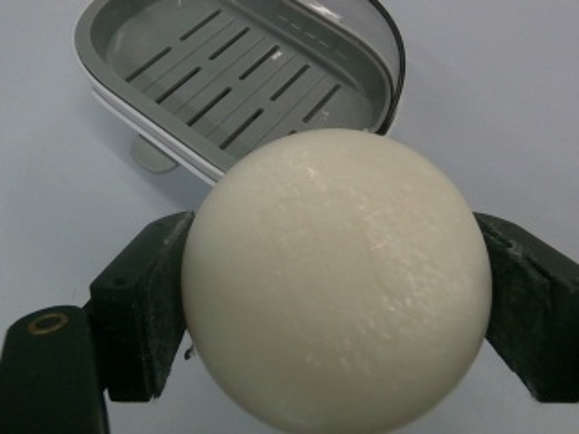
Q1. At what distance from the camera does the soap dish at [230, 76] appear?
A1. The scene depth at the soap dish at [230, 76] is 16.3 centimetres.

Q2. Distance of the spot at [429, 100] relative to the white soap ball at [333, 275]?
A2. Taking depth into account, the white soap ball at [333, 275] and the spot at [429, 100] are 14.8 centimetres apart.

Q3. i need the depth for the spot at [516, 306]
A3. In this image, the depth of the spot at [516, 306] is roughly 7.6 centimetres.

Q4. Given the spot at [118, 75] and the white soap ball at [333, 275], return the one farther from the camera.
A4. Between the spot at [118, 75] and the white soap ball at [333, 275], the more distant from the lens is the spot at [118, 75].

Q5. How far is the spot at [534, 140] from me, looking through this camera?
A5. The spot at [534, 140] has a depth from the camera of 18.1 centimetres.

Q6. Which one is closer to the lens, the spot at [185, 391] or the spot at [402, 279], in this image?
A6. Looking at the spot at [185, 391] and the spot at [402, 279], what sits nearer the lens is the spot at [402, 279].

Q7. The spot at [11, 35] — depth?
A7. The estimated depth of the spot at [11, 35] from the camera is 22.1 centimetres.

Q8. What depth does the camera see the spot at [429, 100] at?
A8. The estimated depth of the spot at [429, 100] from the camera is 19.0 centimetres.

